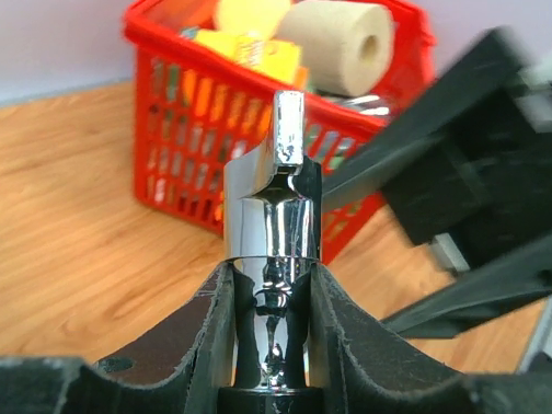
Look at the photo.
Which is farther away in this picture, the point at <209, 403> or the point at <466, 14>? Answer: the point at <466, 14>
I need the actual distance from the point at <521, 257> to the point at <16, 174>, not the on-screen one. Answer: about 548 millimetres
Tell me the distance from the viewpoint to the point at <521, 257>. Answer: about 182 millimetres
